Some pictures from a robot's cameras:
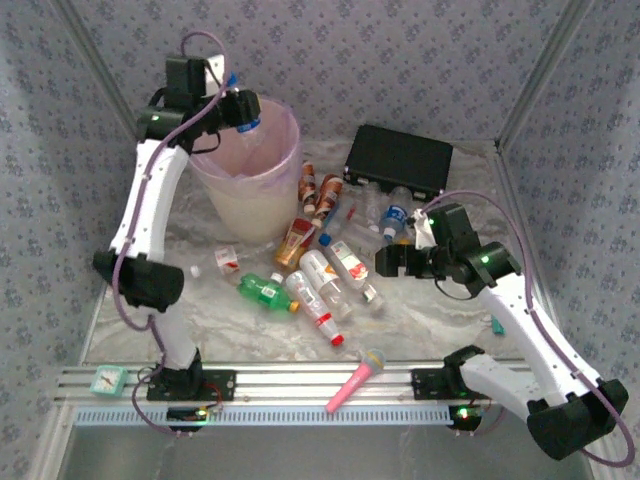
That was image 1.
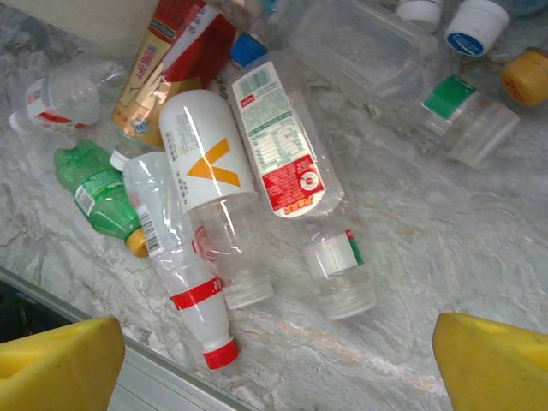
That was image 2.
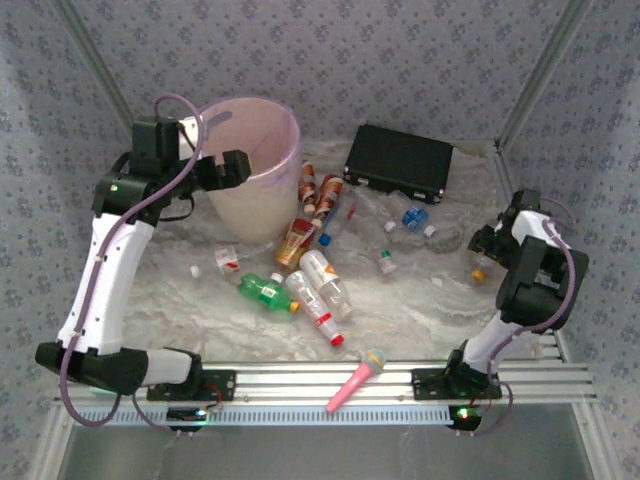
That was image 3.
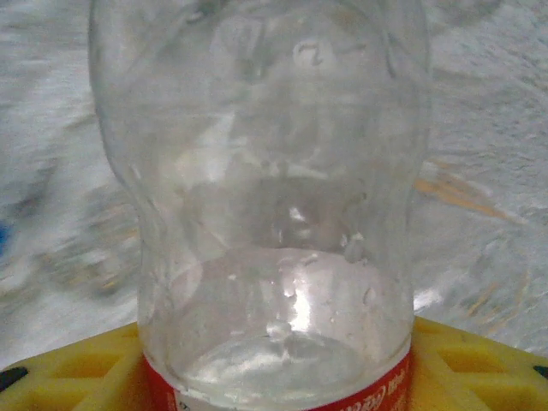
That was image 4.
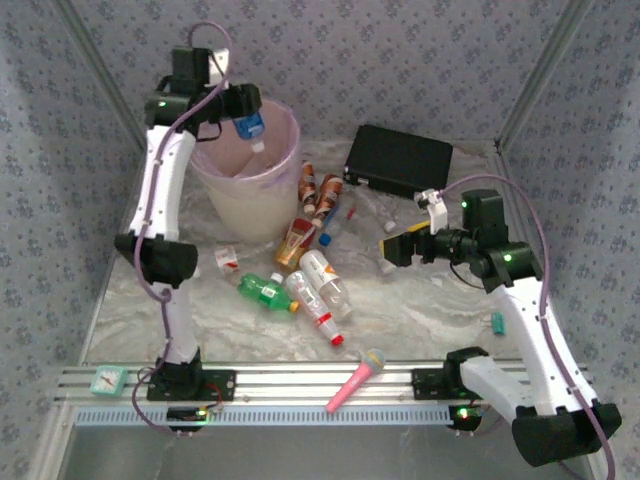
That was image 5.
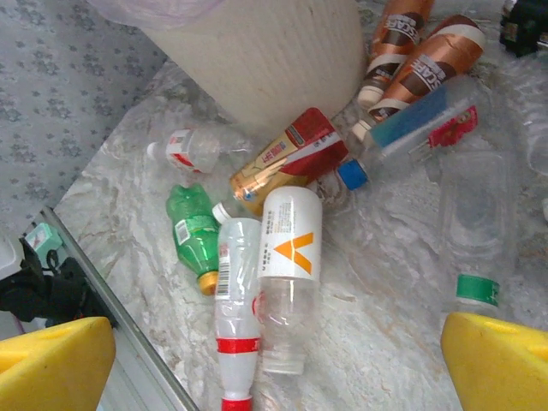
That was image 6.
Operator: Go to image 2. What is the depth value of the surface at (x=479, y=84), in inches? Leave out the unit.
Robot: 9.5
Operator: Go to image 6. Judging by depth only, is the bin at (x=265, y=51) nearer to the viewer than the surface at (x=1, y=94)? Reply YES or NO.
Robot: YES
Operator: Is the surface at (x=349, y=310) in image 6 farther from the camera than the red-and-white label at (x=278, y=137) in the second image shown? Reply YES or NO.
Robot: YES
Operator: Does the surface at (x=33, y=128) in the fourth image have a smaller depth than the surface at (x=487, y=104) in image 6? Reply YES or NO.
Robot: YES
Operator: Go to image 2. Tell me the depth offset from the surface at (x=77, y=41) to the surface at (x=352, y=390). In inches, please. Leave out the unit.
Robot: -7.5
